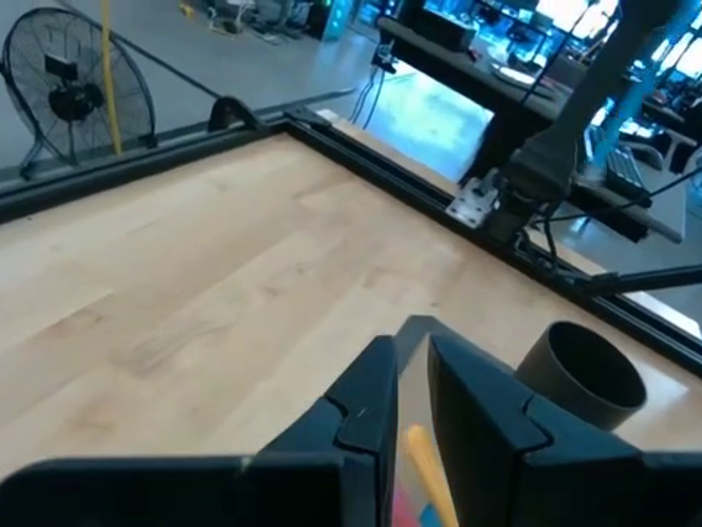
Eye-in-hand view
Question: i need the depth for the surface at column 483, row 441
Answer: Depth: 0.070 meters.

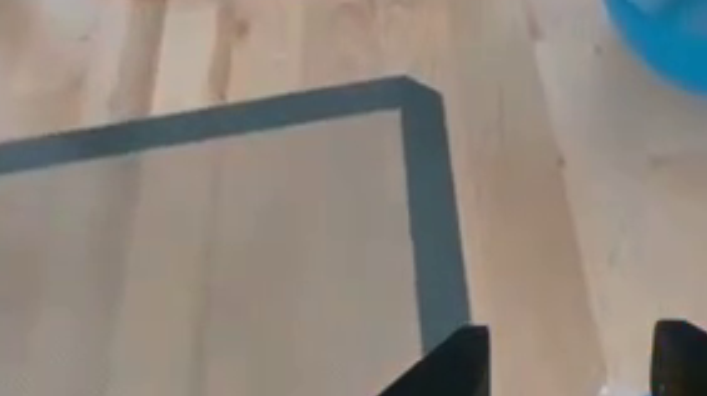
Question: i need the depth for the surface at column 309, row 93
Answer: Depth: 0.497 meters.

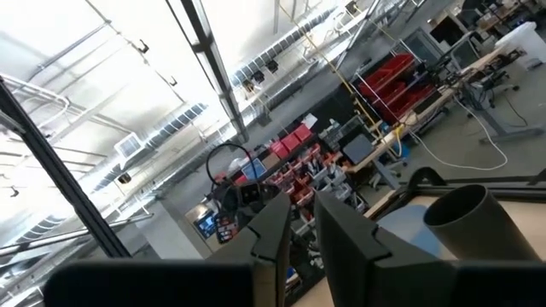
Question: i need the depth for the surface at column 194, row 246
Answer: Depth: 4.795 meters.

